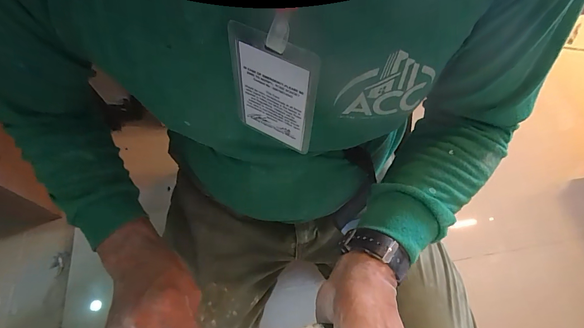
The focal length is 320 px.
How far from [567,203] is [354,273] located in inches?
38.84

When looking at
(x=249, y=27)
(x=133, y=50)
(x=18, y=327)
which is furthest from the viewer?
(x=18, y=327)

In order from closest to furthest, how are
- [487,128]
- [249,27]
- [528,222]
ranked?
[249,27], [487,128], [528,222]

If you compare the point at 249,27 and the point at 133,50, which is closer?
the point at 249,27

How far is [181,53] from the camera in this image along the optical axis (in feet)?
0.768

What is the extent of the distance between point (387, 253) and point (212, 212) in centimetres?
28.8

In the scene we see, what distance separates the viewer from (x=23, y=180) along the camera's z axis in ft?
2.337

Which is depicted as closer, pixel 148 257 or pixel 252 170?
pixel 148 257

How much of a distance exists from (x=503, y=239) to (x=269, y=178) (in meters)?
0.877

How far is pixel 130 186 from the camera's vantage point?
39.8 cm

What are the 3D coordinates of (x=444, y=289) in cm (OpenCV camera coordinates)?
(22.2, 18.4, 47.3)

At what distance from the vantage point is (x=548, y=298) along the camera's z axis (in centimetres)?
79.7

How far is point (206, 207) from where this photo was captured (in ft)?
1.581

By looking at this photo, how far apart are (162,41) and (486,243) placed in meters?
1.030

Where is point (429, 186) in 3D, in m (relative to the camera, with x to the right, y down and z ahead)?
(0.131, 0.021, 0.308)

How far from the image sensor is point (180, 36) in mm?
223

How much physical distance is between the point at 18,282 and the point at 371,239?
0.908 m

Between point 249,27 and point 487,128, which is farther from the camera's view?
point 487,128

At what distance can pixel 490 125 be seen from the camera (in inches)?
12.64

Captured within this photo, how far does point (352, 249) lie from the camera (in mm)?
288

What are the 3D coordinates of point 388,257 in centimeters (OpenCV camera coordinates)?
(7.9, 7.7, 26.6)

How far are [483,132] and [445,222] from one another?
3.98 inches

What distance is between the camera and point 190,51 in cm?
23.3
